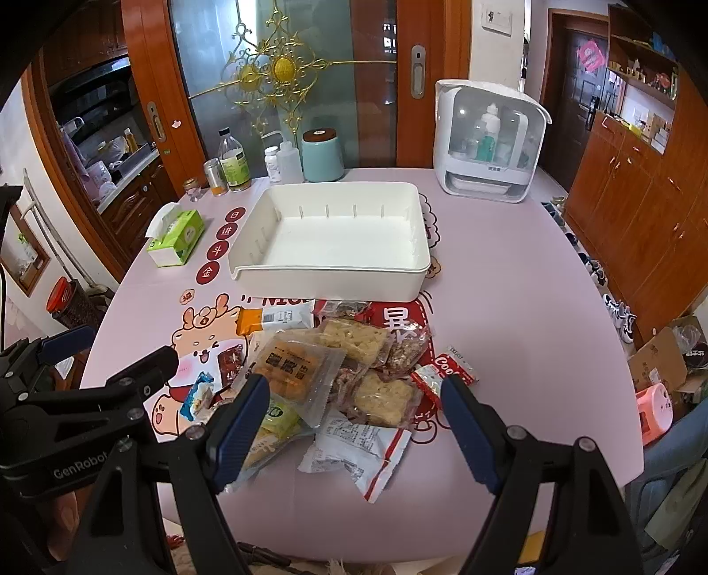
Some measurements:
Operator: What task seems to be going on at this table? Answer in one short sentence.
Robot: Packaged snacks seem to be getting sorted into an open container.
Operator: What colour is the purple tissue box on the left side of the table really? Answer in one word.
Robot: Green
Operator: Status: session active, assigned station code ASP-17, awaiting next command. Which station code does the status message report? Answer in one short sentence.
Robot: The assigned station code is ASP-17.
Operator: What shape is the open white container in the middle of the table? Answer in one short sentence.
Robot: It is rectangular.
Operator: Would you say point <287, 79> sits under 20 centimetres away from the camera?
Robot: no
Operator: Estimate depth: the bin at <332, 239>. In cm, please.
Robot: 53.1
